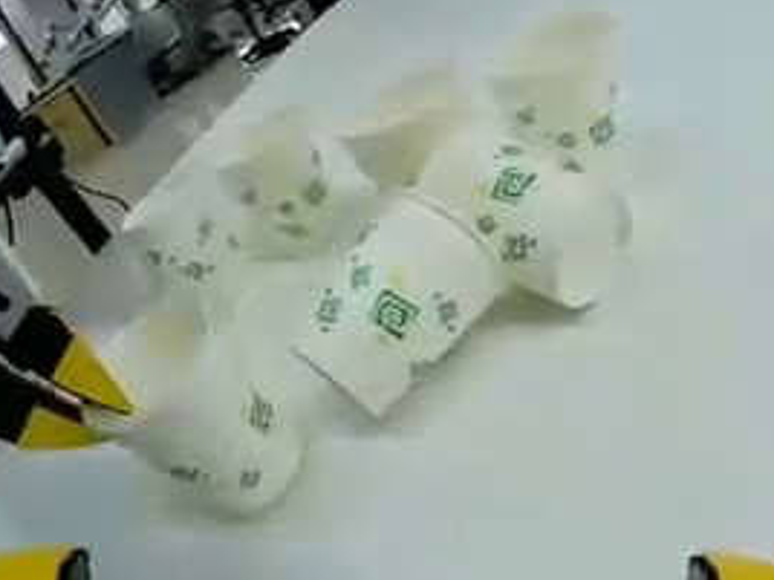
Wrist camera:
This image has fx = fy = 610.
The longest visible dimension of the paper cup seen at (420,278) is 0.083 metres.
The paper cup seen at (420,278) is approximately 0.057 metres in width.
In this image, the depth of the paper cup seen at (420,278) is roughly 0.245 metres.
